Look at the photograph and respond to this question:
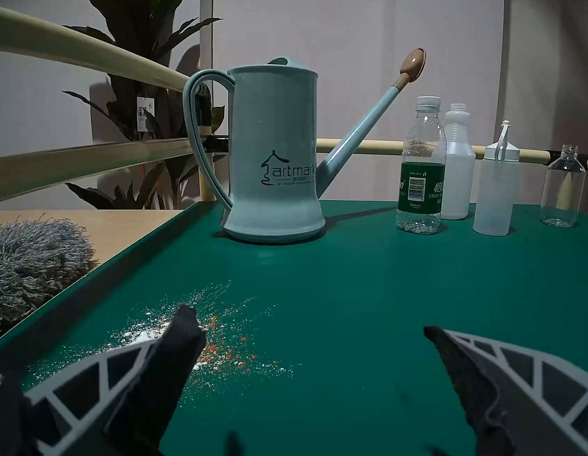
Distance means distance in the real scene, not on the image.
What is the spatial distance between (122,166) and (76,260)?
0.12 m

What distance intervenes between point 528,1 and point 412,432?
2.12 metres

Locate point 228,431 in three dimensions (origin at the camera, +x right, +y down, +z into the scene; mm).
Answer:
(-32, 95, 150)

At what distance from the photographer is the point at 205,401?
16.8 centimetres

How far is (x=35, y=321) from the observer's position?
0.24 metres

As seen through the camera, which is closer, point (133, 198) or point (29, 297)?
point (29, 297)

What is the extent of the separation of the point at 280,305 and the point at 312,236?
0.617 ft

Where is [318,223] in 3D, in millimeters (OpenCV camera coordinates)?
(30, -6, 439)

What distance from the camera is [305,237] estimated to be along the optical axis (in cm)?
42.6

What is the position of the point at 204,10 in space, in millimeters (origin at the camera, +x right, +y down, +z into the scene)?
(-386, -918, 1381)

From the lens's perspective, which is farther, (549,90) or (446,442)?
(549,90)

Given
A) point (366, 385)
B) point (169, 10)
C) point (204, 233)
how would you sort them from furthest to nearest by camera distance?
point (169, 10)
point (204, 233)
point (366, 385)

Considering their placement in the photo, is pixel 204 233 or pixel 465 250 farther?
pixel 204 233

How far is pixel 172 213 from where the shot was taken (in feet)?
2.20

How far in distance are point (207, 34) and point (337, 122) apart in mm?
693

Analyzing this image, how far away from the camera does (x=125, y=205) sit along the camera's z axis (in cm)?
134.4

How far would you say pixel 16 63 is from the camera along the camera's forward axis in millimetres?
1521

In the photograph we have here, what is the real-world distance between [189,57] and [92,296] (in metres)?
1.34

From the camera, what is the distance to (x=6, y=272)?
27.3cm

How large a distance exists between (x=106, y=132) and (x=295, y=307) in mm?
1513

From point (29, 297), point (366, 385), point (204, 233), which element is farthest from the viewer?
point (204, 233)

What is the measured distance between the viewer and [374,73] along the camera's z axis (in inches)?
60.66

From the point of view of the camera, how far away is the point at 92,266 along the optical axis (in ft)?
1.33
